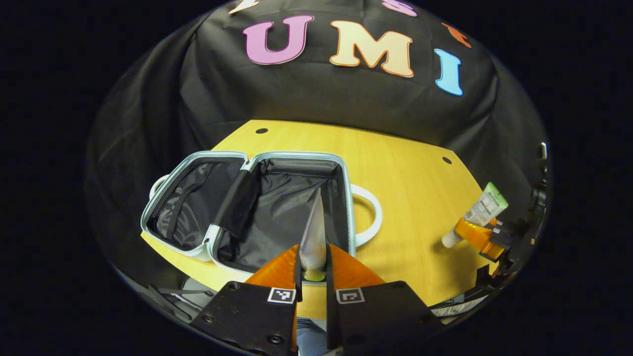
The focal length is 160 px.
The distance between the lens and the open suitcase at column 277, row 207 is 33.3cm.
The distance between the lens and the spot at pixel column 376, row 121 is 59.3cm.
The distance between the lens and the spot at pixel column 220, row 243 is 20.9cm.
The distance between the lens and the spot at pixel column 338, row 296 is 5.9cm.
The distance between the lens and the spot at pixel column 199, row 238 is 22.8cm.
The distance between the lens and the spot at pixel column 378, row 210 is 29.1cm.
